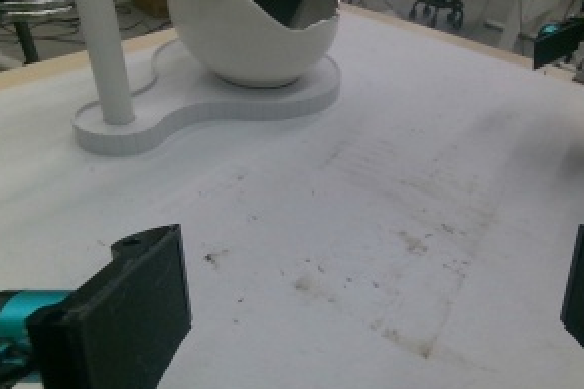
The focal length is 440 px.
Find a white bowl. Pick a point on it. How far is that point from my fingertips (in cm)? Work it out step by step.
Where the fingertips would meet: at (373, 268), depth ≈ 11.4 cm
White bowl: at (254, 39), depth ≈ 31.4 cm
Forward = object depth - fingertip depth = 31.4 - 11.4 = 20.0 cm
Right of the fingertips ≈ -6.9 cm
Down from the fingertips ≈ -15.2 cm
Straight-line distance = sqrt(forward^2 + right^2 + down^2) = sqrt(20.0^2 + (-6.9)^2 + (-15.2)^2) = 26.1 cm
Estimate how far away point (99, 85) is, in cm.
27.9
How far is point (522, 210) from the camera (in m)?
0.31
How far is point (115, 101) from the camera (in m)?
0.29
